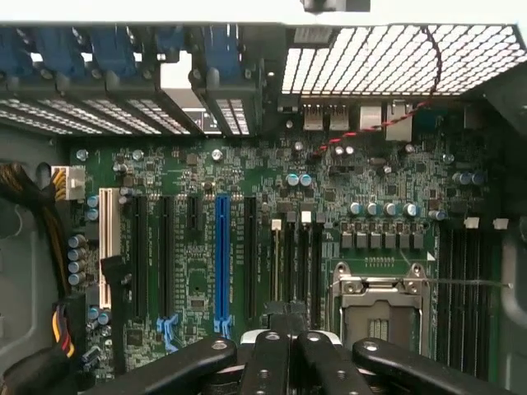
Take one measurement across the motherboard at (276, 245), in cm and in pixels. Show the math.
Real size ≈ 29.6 cm
Edges: (70, 258), (472, 233)
Size in the image = √((472 − 70)² + (258 − 233)²) = 403 px
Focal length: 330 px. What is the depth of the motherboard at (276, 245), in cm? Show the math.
Distance = focal length × real size ÷ size in the image = 330 × 29.6 ÷ 403 = 24.2 cm
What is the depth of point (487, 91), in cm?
18.7
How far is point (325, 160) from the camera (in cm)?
24.0
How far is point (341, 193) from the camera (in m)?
0.241
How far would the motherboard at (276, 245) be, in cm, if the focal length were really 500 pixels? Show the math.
Distance = focal length × real size ÷ size in the image = 500 × 29.6 ÷ 403 = 36.7 cm
